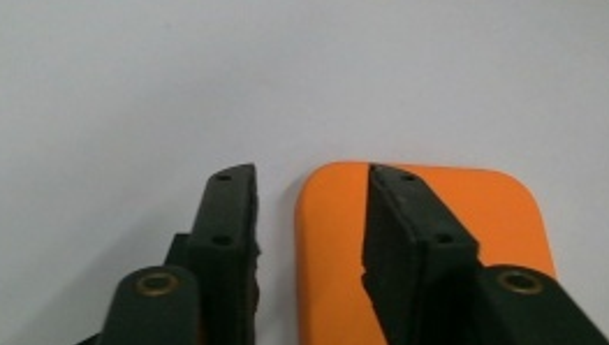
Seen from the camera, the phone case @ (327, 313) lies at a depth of 0.13 metres.
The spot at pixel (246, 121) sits 0.16 metres from the camera.
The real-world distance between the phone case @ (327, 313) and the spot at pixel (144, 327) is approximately 0.07 metres.
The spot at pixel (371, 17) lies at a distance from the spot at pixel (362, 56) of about 0.02 metres.
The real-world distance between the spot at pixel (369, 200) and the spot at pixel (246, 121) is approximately 0.07 metres.
